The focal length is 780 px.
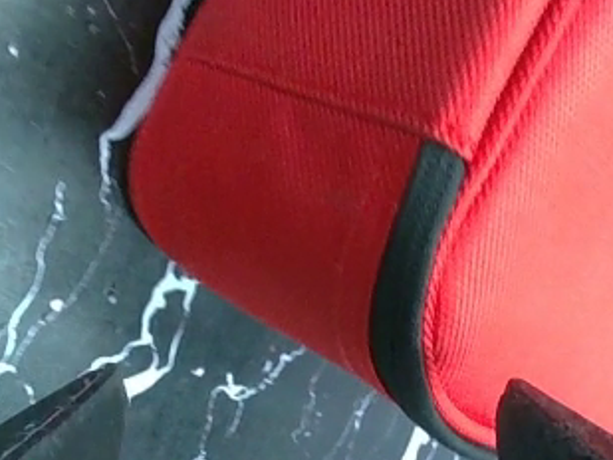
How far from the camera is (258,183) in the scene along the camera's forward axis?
16.3 cm

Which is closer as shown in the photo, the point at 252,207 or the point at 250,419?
the point at 252,207

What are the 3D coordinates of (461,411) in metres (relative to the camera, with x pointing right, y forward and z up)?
(0.034, 0.167, -0.040)

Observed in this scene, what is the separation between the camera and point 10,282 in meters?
0.184

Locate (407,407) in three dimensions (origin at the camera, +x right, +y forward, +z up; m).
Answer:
(0.021, 0.158, -0.037)

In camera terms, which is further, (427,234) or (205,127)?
(205,127)

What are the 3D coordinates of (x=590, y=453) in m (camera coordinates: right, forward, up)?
(0.036, 0.097, -0.029)

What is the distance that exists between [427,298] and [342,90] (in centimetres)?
4.3

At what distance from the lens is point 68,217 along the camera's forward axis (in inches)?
7.46

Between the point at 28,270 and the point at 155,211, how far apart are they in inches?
1.31

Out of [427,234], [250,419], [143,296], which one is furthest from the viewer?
[250,419]

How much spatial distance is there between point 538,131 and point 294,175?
48mm

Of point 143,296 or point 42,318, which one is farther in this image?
point 143,296

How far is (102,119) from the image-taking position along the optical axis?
18.8 cm

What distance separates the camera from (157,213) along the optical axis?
19.3cm

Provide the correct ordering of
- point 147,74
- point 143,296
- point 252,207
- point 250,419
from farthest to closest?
point 250,419, point 143,296, point 147,74, point 252,207

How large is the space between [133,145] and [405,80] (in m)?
0.078

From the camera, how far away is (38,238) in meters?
0.186

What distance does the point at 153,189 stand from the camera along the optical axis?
191 mm

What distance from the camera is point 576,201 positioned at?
16.4 centimetres

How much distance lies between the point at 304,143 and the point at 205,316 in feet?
0.316

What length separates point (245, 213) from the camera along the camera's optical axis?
6.59 inches

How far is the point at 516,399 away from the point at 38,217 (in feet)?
0.384
